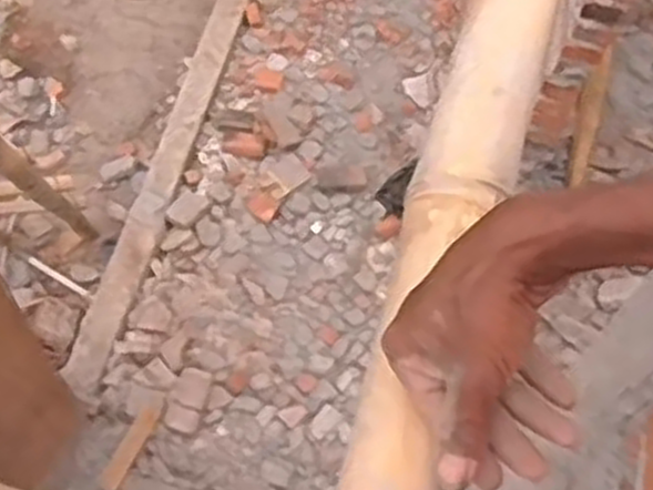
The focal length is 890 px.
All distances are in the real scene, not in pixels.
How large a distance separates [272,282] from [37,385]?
94.9 cm

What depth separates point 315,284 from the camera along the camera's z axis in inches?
108.55

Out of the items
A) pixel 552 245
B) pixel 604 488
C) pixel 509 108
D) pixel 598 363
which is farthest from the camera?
pixel 598 363

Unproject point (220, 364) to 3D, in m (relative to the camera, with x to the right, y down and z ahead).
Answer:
(-0.316, 0.352, 2.625)

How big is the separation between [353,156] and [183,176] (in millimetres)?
556

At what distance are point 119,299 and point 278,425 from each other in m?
0.616

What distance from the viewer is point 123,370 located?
2.562 m

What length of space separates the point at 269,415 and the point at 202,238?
1.976ft

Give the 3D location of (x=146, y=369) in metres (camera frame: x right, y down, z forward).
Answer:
(-0.526, 0.367, 2.578)

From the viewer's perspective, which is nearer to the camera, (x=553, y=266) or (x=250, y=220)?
(x=553, y=266)

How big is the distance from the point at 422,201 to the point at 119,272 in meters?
2.256

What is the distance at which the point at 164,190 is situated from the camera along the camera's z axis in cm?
284.9

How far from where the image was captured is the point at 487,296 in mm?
461

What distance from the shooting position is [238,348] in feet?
8.704

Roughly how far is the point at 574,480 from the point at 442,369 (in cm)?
53.4

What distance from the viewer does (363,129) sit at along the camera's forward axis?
2.933 metres

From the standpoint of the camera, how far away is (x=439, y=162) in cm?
59.9

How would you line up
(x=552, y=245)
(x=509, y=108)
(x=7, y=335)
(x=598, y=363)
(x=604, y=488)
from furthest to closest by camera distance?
(x=7, y=335) > (x=598, y=363) > (x=604, y=488) > (x=509, y=108) > (x=552, y=245)

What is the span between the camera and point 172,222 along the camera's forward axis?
280.7cm

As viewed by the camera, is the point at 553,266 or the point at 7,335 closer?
the point at 553,266

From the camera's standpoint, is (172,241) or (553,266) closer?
(553,266)

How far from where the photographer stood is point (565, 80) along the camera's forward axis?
6.447 feet

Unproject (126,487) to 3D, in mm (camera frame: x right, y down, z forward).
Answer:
(-552, 671, 2440)
